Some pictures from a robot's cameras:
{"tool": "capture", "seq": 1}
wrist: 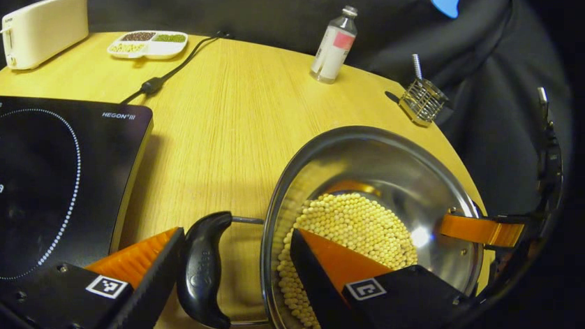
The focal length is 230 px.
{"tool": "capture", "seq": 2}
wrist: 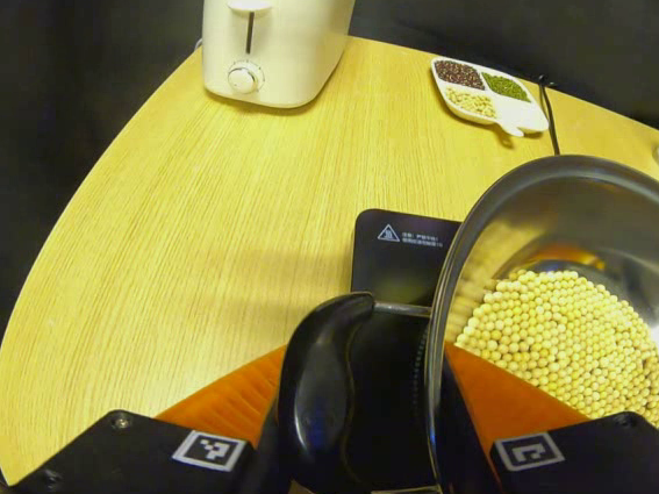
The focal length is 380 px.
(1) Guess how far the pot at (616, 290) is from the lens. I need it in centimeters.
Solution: 19.7 centimetres
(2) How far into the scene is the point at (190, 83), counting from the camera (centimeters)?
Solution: 34.8 centimetres
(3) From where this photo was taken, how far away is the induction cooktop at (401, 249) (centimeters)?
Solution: 21.5 centimetres
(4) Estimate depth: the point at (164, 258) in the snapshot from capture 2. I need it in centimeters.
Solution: 23.9 centimetres
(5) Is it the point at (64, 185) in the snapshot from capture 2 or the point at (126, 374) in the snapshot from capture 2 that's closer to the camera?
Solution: the point at (126, 374) in the snapshot from capture 2
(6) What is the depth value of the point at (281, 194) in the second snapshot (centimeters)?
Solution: 28.6 centimetres
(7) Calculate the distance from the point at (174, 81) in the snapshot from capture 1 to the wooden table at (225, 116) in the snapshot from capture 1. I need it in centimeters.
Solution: 11.5 centimetres
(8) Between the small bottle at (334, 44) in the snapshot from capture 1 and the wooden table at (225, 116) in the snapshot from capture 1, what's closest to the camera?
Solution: the wooden table
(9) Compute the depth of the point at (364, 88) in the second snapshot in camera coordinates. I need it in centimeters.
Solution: 39.0 centimetres
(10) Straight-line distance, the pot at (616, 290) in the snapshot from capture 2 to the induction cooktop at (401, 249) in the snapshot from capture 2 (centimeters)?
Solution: 15.6 centimetres
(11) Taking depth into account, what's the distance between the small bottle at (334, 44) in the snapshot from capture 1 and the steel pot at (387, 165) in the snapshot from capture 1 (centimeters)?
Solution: 28.4 centimetres
